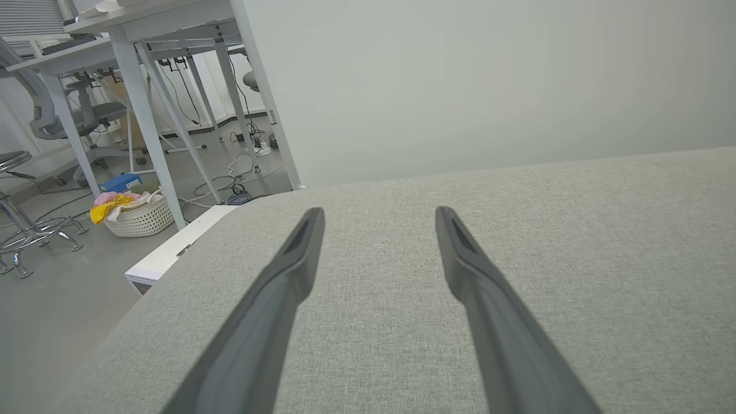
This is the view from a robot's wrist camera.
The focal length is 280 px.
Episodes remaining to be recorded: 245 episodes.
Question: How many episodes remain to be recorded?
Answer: There are 245 episodes remaining to be recorded.

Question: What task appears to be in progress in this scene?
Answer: No specific task is evident, as the open gripper is simply positioned over a bare, grey fabric-like surface.

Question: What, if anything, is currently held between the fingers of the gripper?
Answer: Nothing is being held.

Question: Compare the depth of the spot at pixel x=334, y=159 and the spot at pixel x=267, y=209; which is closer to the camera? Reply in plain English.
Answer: Closer: the spot at pixel x=267, y=209

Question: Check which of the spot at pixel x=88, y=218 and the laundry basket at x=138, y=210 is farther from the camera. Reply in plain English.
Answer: The spot at pixel x=88, y=218 is more distant.

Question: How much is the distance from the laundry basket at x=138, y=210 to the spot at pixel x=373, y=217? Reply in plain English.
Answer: Roughly 49.2 in in a straight line.

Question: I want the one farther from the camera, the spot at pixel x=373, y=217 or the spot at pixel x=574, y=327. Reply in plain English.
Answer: That would be the spot at pixel x=373, y=217.

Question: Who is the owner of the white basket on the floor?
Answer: The photo cannot tell.

